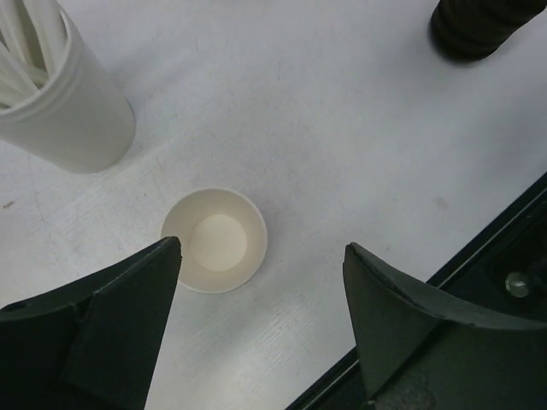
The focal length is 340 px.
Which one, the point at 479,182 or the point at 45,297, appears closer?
the point at 45,297

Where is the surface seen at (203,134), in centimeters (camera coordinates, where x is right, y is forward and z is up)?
(-7.6, 37.5, 8.3)

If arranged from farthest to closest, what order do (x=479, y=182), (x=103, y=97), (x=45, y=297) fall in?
(x=479, y=182), (x=103, y=97), (x=45, y=297)

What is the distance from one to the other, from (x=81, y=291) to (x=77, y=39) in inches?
8.60

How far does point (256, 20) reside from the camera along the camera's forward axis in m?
0.399

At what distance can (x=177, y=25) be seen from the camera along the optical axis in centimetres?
38.8

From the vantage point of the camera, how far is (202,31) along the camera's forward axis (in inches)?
15.36

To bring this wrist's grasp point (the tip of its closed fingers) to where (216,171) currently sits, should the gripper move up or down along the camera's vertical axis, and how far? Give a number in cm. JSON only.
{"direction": "up", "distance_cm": 5.8}

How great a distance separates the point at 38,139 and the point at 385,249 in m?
0.345

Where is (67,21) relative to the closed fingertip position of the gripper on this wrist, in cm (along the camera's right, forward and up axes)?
(-13.2, 7.3, 14.3)

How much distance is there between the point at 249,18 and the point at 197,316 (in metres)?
0.347

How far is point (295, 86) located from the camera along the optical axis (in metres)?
0.392

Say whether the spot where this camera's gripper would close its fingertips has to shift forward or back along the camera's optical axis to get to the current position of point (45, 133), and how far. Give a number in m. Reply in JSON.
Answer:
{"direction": "forward", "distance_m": 0.100}

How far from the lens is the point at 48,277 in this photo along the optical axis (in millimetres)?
340

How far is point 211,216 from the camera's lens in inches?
14.19

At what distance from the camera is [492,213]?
15.59 inches

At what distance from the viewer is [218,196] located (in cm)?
29.5

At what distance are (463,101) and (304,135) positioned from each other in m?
0.207

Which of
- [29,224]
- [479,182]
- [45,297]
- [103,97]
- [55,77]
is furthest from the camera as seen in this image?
[479,182]

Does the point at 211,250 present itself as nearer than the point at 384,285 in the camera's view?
No

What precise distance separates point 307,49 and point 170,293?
1.167ft

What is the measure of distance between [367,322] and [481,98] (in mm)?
420

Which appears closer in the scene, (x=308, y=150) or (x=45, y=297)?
(x=45, y=297)

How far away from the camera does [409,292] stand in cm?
8.8

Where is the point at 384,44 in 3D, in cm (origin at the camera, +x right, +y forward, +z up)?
(13.9, 41.1, 20.2)

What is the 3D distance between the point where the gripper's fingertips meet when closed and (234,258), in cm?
21.6

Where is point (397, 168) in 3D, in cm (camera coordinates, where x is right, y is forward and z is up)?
(14.6, 39.1, 4.7)
